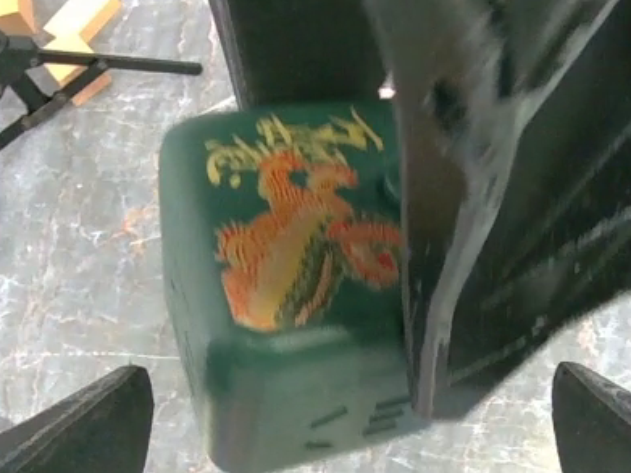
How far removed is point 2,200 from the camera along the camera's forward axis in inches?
18.44

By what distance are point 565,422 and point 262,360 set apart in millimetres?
66

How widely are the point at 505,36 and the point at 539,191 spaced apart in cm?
3.8

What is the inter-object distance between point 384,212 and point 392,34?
60 mm

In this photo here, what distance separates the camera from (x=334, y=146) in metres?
0.14

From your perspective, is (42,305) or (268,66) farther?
(42,305)

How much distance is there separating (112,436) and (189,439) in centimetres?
27.6

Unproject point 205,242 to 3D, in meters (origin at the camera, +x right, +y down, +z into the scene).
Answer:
(-0.018, 0.001, 0.117)

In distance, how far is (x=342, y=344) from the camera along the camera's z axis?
11.0 cm

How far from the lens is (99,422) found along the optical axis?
0.12m

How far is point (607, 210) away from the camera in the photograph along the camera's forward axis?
0.312ft

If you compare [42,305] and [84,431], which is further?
[42,305]

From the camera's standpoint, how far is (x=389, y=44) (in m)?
0.07

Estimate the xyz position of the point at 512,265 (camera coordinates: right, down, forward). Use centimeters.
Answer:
(2.9, 0.4, 10.0)

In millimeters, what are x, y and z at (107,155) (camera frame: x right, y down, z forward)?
(-136, -52, 472)

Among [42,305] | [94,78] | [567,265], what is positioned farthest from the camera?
[94,78]

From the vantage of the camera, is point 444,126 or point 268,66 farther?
point 268,66

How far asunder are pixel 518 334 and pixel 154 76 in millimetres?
426

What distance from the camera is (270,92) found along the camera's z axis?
14.4 centimetres

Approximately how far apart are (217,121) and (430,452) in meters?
0.28

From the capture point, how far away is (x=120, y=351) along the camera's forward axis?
41.5 centimetres

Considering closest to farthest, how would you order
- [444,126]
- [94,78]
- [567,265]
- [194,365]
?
[444,126], [567,265], [194,365], [94,78]

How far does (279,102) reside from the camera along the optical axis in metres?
0.15
